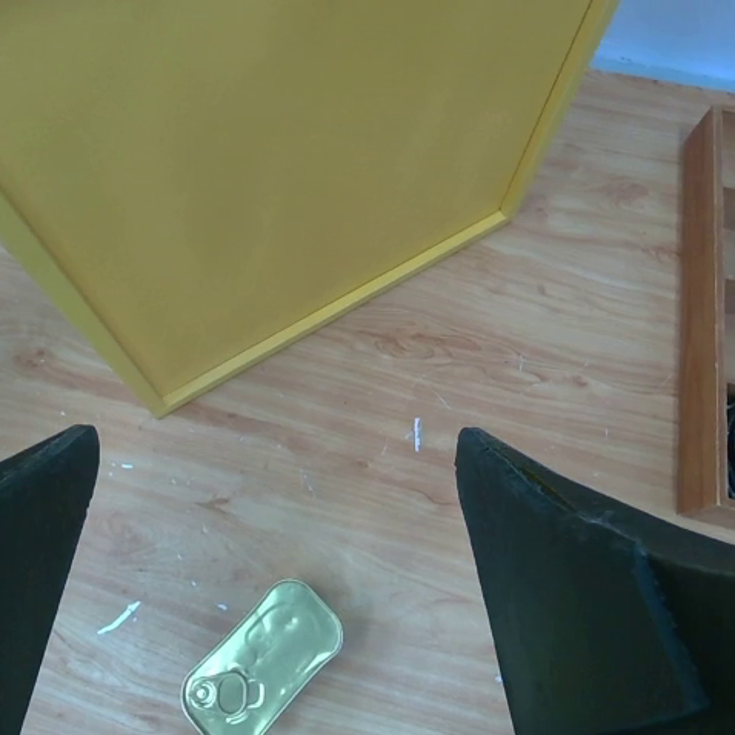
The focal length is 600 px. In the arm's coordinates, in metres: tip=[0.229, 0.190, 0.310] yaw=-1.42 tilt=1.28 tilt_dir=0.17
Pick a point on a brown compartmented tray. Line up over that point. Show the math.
Brown compartmented tray: pixel (701, 322)
Where the gripper would land: (309, 563)
Error right in the image ≈ 0.297 m
Error up in the image ≈ 0.169 m
Image right, in the arm's axes = (cos(yaw), sin(yaw)) = (cos(-1.42), sin(-1.42)) = (0.150, -0.989)
Image up, in the arm's axes = (-sin(yaw), cos(yaw)) = (0.989, 0.150)
Move = error right * image right + error up * image up = 0.297 * (0.150, -0.989) + 0.169 * (0.989, 0.150) = (0.212, -0.268) m
Target = tip + move = (0.229, 0.190) + (0.212, -0.268) = (0.441, -0.078) m
Length of the move = sqrt(0.212^2 + (-0.268)^2) = 0.342 m
Lined up before the move (within 0.02 m)? 0.342 >= 0.02, so no
